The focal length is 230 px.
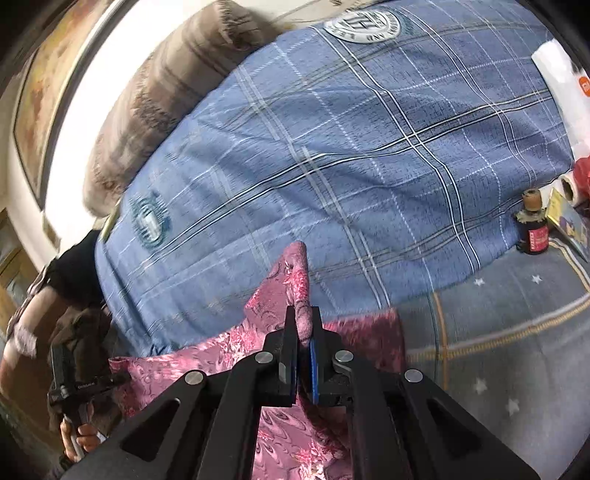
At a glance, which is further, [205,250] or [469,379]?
[205,250]

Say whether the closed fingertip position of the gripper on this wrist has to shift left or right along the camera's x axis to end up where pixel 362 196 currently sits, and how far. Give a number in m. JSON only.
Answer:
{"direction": "right", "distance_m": 0.076}

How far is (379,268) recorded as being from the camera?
289 mm

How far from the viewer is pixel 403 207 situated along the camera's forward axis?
242mm

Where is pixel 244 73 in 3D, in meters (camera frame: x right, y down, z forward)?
(-0.086, -0.294, 0.282)

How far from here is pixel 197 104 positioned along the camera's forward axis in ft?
1.106

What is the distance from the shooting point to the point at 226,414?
48mm

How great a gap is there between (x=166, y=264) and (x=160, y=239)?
0.180 ft

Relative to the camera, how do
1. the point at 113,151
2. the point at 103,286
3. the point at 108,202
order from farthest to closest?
the point at 103,286
the point at 108,202
the point at 113,151

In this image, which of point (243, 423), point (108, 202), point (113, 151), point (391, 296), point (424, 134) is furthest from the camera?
point (108, 202)

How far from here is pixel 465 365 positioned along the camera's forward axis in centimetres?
16.2

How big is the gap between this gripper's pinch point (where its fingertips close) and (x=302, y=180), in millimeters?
191

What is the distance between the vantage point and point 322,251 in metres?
0.305

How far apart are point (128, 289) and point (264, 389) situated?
25.83 inches

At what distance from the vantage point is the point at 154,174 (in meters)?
0.379

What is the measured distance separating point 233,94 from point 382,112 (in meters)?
0.234

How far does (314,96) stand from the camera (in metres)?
0.261

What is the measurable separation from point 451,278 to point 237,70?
472 mm

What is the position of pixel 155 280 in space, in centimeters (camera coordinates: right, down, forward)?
(-33.1, 6.6, 45.3)

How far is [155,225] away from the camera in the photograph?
404 millimetres

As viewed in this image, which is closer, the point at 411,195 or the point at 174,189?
the point at 411,195

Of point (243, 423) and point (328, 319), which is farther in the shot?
point (328, 319)

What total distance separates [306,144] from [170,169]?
10.40 inches

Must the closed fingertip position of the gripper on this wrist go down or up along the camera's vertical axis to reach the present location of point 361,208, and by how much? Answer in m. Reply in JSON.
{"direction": "up", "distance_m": 0.089}

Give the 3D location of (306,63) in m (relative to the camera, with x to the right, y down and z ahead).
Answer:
(0.015, -0.279, 0.251)

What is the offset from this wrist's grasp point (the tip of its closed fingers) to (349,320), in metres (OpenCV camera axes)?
(0.077, 0.065, 0.189)

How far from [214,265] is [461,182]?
0.398 meters
